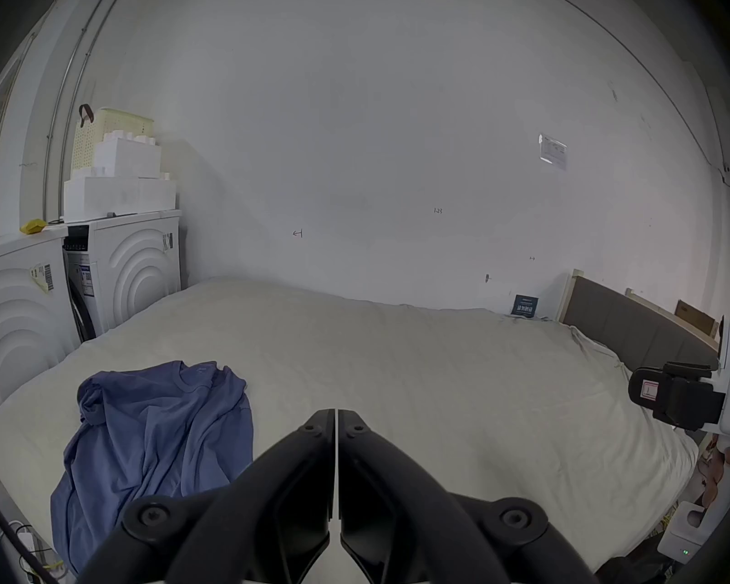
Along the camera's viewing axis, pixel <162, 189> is 35.0 in out.
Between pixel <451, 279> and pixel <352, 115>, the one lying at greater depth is pixel <451, 279>.
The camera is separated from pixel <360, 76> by 38.0 in.
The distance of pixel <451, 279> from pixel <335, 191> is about 28.1 in.
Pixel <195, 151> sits 40.1 in from the camera.
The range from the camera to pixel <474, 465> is 15.1 in.
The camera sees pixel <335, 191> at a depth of 44.6 in.
